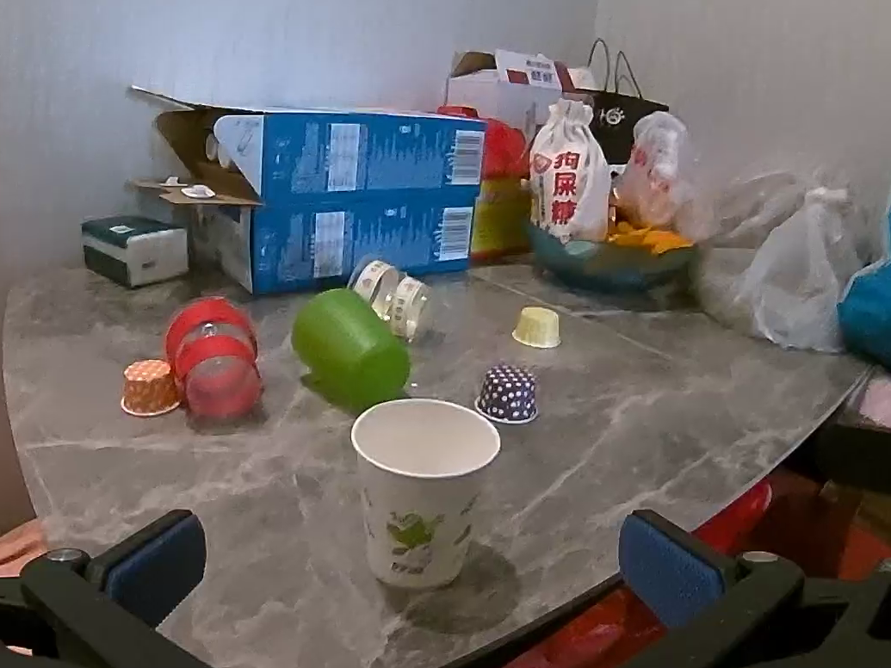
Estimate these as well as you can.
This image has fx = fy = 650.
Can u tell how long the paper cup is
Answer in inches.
3.8 inches
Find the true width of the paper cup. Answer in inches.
2.3 inches
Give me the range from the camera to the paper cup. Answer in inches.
10.9 inches
